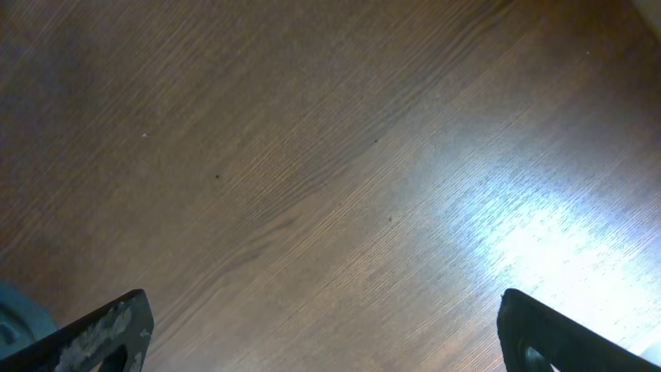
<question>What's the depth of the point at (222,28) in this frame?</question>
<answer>The camera is 30.2 centimeters from the point at (222,28).</answer>
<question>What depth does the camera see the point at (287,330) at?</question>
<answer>It's 36.1 centimeters away.</answer>
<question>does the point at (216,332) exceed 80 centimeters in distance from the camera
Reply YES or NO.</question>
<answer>NO</answer>
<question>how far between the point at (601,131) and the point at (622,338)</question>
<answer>About 24.0 centimeters, straight-line.</answer>
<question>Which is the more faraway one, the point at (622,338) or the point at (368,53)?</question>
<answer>The point at (622,338), by depth.</answer>
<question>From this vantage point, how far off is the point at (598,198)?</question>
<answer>Somewhere near 34.6 centimeters.</answer>
